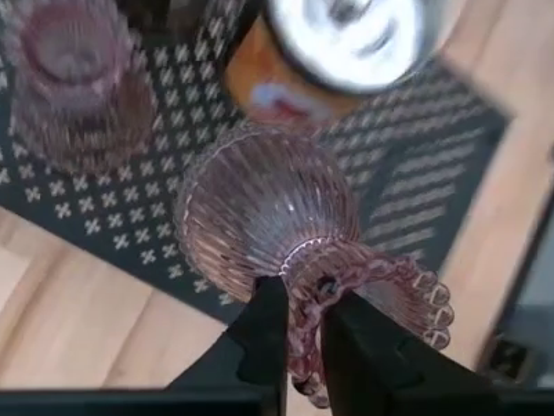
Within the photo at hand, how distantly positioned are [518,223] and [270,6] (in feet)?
1.42

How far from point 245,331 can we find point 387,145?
0.23 meters

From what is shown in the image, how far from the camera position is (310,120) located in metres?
0.23

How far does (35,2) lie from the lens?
5.68 inches

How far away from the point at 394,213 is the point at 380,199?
0.01 metres

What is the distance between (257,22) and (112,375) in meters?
0.29

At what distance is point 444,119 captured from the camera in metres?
0.30

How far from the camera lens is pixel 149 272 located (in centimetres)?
23.4

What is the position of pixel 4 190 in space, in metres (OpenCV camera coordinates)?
(-0.132, -0.009, 0.213)

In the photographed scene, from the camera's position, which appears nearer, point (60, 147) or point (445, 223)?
point (60, 147)

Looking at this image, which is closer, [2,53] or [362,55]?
[362,55]

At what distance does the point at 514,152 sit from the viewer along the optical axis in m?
0.50

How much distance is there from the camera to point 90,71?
15.3 centimetres

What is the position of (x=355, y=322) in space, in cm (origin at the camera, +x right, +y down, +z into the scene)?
(1.4, 2.1, 8.0)

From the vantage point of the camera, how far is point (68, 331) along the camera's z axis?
1.122 feet

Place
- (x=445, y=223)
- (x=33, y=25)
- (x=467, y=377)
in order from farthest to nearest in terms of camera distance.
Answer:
(x=445, y=223)
(x=33, y=25)
(x=467, y=377)

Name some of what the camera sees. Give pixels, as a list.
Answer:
- pinkish-red ribbed glass holder (268, 210)

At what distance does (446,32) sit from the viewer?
0.48m
